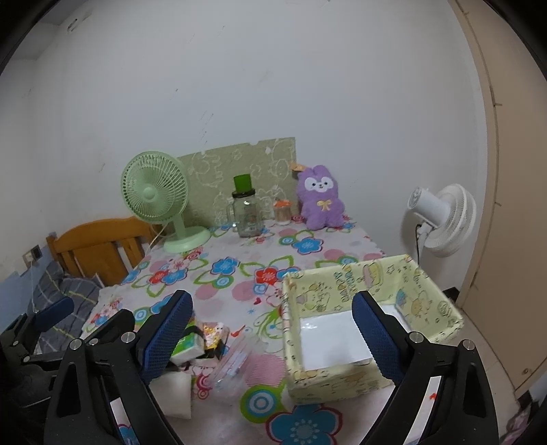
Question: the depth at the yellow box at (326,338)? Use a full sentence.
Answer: From the lens, the yellow box at (326,338) is about 26.8 centimetres away.

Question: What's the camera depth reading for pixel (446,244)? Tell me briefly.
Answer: Looking through the camera, pixel (446,244) is about 52.5 centimetres away.

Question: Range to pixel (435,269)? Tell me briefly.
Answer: Along the camera's viewing axis, pixel (435,269) is 90.1 centimetres out.

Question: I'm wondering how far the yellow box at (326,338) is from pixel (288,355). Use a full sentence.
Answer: distance from pixel (288,355) to the yellow box at (326,338) is roughly 12.6 centimetres

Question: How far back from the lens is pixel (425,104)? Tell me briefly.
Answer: The photo places pixel (425,104) at a depth of 56.5 centimetres.

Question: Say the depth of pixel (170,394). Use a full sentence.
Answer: In this image, the depth of pixel (170,394) is roughly 20.0 centimetres.

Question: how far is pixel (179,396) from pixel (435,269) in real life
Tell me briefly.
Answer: From pixel (435,269) to pixel (179,396) it is 124.9 centimetres.

